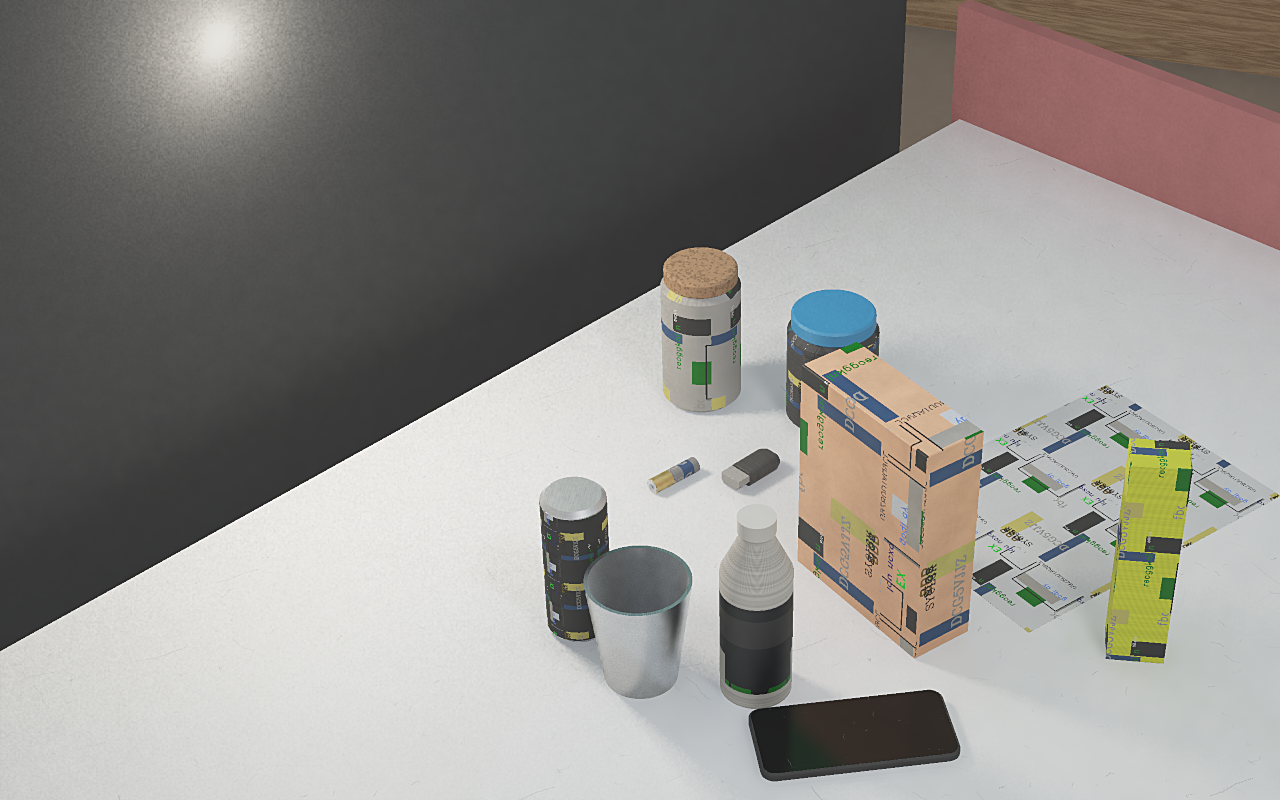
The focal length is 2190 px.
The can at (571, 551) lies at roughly six feet from the camera.
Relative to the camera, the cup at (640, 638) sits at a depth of five feet.
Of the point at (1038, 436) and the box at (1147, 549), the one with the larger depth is the point at (1038, 436).
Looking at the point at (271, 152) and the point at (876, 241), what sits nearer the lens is the point at (271, 152).
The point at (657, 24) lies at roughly seven feet from the camera.
